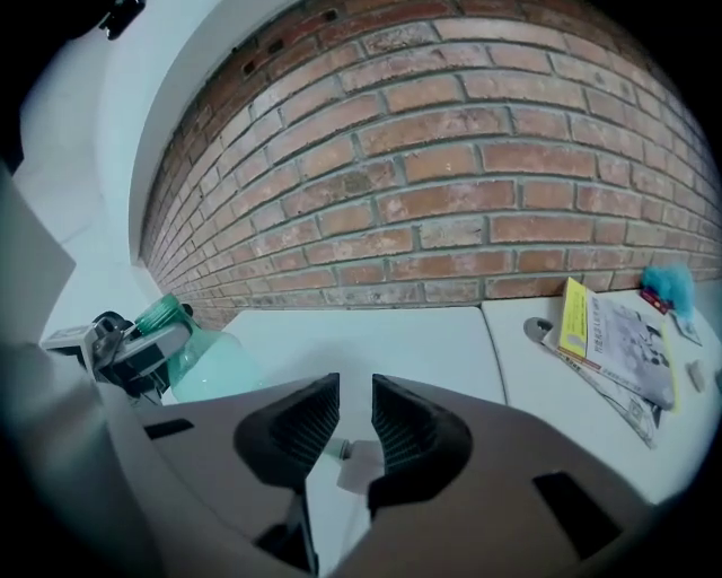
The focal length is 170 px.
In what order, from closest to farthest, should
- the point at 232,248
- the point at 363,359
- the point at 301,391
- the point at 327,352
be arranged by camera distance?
the point at 301,391, the point at 363,359, the point at 327,352, the point at 232,248

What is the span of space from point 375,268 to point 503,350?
276mm

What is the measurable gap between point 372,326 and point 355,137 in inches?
14.14

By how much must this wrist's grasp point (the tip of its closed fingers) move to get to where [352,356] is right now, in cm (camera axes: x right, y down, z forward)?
(-0.1, 6.6, 20.9)

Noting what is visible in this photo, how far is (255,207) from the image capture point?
34.7cm

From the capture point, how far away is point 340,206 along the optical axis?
29.5cm

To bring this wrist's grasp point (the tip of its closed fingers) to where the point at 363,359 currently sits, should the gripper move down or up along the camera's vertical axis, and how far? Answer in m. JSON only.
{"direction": "down", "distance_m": 0.068}

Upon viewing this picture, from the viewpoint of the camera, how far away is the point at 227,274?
546 millimetres

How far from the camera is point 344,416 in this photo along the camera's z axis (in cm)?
22.1

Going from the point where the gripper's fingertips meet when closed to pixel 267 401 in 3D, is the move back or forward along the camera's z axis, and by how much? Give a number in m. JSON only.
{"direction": "back", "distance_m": 0.040}

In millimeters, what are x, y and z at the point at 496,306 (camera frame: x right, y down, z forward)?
(279, 25, 284)

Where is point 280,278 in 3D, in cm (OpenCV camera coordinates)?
(-21.7, -4.5, 45.7)

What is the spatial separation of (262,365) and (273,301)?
23.6cm

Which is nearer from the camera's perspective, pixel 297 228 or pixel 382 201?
pixel 382 201

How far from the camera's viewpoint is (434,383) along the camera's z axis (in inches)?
8.83

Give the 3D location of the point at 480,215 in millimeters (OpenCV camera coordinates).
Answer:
(200, -129, 227)

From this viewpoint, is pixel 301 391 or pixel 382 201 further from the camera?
pixel 382 201

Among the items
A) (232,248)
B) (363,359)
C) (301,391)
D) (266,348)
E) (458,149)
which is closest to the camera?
(301,391)

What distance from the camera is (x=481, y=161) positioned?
18.3 centimetres

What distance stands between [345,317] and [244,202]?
388 mm

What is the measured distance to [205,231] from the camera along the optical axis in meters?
0.46

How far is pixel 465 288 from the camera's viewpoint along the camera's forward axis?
0.31 meters

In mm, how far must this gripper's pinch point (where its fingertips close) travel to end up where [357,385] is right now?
182

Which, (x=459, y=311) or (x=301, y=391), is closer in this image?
(x=301, y=391)

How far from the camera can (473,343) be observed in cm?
25.3

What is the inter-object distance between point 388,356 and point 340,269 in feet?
0.69

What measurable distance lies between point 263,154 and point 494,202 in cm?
44.2
